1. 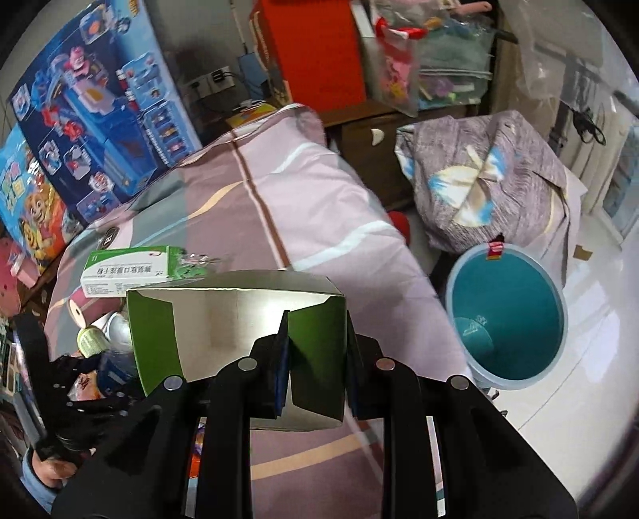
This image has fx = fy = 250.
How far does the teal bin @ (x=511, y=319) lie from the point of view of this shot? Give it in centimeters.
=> 36.3
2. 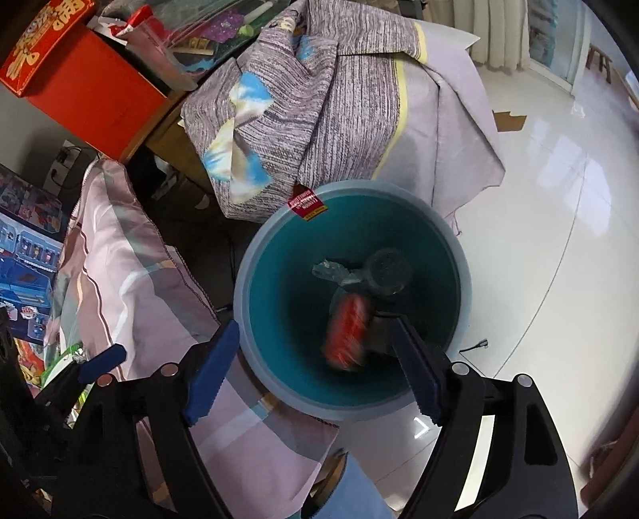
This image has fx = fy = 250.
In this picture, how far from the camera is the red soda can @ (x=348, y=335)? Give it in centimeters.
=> 29.2
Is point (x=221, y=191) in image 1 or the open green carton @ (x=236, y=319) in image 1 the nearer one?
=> open green carton @ (x=236, y=319) in image 1
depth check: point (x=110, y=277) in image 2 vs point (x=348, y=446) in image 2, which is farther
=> point (x=348, y=446) in image 2
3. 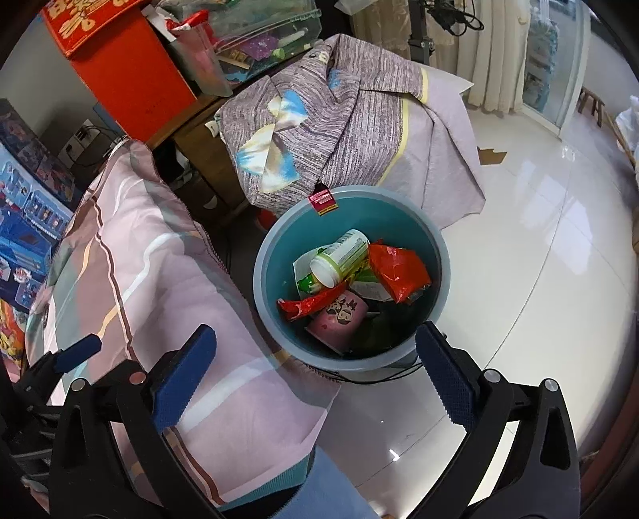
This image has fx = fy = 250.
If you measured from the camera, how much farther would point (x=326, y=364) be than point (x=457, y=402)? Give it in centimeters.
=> 16.7
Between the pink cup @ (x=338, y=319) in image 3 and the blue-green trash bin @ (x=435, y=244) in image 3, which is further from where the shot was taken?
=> pink cup
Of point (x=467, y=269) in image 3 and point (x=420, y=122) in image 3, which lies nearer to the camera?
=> point (x=420, y=122) in image 3
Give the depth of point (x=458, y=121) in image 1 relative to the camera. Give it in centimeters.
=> 40.9
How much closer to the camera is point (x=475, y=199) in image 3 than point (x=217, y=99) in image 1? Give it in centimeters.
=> 18.3
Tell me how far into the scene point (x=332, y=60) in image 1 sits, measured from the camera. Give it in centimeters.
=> 45.1
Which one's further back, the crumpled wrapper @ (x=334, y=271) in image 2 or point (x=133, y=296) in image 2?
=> crumpled wrapper @ (x=334, y=271) in image 2
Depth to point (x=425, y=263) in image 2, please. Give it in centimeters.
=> 25.3
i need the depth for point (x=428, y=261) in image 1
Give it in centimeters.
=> 79.2
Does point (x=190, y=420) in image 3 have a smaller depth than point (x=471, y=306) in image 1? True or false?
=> True
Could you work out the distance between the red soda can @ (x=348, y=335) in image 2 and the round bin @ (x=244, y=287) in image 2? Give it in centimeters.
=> 13.8
